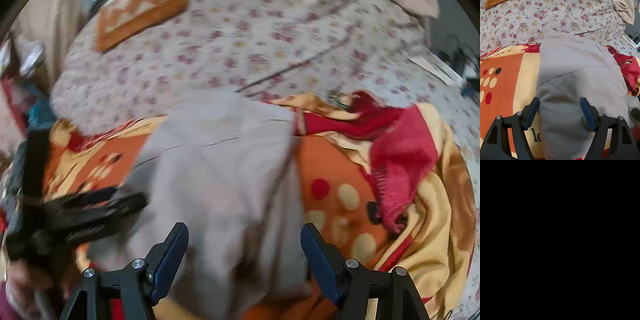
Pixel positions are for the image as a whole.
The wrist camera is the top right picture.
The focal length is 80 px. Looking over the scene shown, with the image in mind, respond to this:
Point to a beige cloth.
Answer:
[624,11]

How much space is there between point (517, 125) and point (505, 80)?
0.167 metres

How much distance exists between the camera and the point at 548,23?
0.283 metres

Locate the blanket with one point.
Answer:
[631, 72]

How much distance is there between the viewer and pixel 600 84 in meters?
0.128

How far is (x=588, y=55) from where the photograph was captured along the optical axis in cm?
15.7

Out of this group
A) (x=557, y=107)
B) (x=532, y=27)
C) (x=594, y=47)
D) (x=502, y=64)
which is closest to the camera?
(x=557, y=107)

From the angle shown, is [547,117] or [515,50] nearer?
[547,117]

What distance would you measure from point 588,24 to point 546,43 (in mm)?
326

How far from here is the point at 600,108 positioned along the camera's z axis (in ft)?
0.346

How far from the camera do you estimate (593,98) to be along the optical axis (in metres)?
0.116

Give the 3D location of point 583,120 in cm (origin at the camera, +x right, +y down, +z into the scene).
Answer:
(3.4, 5.8, 9.4)

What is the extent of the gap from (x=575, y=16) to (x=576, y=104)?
430 millimetres

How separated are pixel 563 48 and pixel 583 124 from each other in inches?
6.28

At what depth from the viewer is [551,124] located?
0.291 ft

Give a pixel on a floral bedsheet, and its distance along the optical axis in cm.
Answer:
[535, 22], 26.6 cm

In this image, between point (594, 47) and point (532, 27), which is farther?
point (532, 27)

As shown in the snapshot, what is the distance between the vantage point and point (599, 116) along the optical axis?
0.219ft

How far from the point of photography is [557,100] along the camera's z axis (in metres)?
0.107

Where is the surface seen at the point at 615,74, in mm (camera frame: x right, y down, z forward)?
(131, -13, 144)

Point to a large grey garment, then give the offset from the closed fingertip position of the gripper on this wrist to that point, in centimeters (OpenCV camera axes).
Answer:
[572, 68], offset (2.4, -5.6, 0.4)
